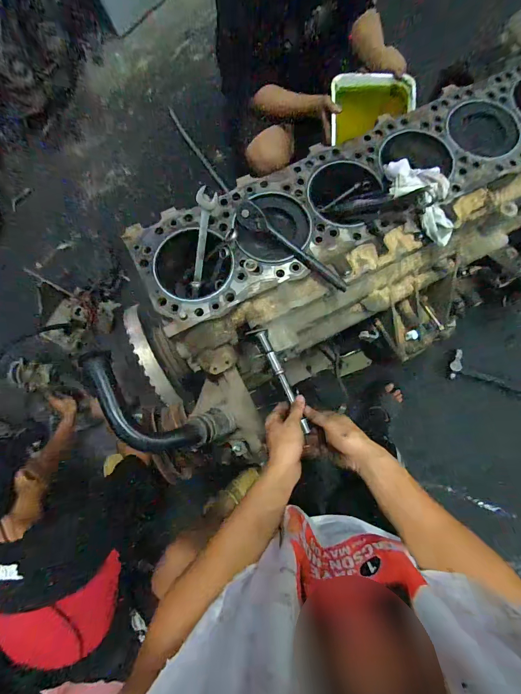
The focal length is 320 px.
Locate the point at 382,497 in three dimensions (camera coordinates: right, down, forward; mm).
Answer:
(164, 204, 436)

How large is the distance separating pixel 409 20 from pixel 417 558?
1259 mm

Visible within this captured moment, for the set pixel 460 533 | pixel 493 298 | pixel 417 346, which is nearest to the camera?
pixel 460 533

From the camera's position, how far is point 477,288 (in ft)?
3.076

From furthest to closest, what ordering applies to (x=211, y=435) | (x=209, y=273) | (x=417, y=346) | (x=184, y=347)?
(x=417, y=346) > (x=209, y=273) > (x=184, y=347) > (x=211, y=435)

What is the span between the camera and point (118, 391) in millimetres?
442

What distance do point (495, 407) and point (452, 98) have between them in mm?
780

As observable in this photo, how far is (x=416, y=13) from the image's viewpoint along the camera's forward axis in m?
0.859

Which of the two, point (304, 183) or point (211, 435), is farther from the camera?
point (304, 183)

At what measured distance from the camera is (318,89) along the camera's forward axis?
1061 mm

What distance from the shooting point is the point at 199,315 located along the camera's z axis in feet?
1.831

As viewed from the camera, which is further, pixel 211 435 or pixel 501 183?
pixel 501 183

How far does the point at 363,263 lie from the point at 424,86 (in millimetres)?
740

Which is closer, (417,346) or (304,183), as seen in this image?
(304,183)

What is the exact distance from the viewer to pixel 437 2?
81.6cm

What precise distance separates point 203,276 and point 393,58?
908mm

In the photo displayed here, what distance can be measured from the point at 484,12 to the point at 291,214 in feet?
2.375

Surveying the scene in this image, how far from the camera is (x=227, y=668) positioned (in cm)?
23.6

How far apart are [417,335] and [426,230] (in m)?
0.244

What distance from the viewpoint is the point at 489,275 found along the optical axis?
0.902 meters

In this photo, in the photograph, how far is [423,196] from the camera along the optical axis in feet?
1.738

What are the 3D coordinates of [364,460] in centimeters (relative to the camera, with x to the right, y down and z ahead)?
(14.7, 16.1, 45.7)

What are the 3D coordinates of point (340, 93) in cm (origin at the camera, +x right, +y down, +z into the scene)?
(22.2, -70.1, 89.5)
